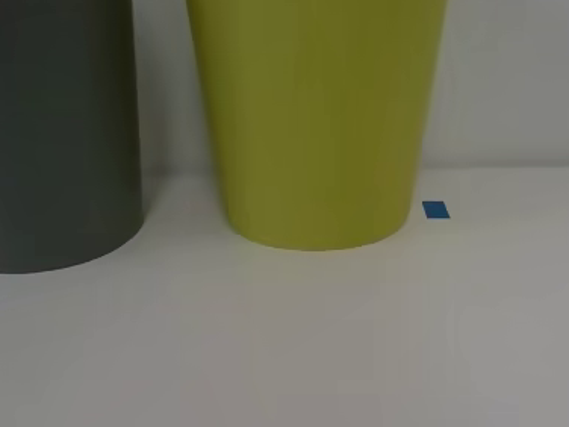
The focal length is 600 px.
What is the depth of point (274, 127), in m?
0.41
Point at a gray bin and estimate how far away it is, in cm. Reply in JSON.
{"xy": [26, 102], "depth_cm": 37.9}
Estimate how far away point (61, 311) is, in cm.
39.2
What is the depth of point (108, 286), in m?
0.42
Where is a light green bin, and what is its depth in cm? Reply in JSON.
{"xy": [321, 71], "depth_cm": 37.9}
